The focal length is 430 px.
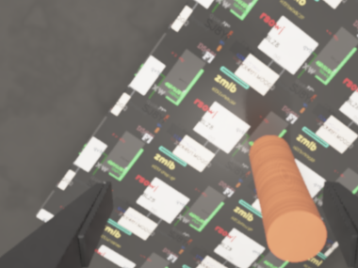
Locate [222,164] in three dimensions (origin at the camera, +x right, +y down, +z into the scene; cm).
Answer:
(2.6, 1.8, 25.2)

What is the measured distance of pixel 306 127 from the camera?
240 mm

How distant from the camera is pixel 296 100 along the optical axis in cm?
23.4

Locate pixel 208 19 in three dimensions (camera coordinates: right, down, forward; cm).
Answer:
(1.6, -6.0, 22.2)

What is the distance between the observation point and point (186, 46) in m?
0.228

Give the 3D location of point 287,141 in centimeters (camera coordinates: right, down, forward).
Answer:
(6.2, 0.4, 24.4)

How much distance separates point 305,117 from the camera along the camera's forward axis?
23.8 cm

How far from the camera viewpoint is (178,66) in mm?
232

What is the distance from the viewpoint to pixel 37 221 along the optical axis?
29.1 cm

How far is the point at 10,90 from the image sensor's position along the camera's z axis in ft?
0.850

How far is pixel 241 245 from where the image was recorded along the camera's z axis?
27.1 cm

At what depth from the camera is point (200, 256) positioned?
0.276 metres
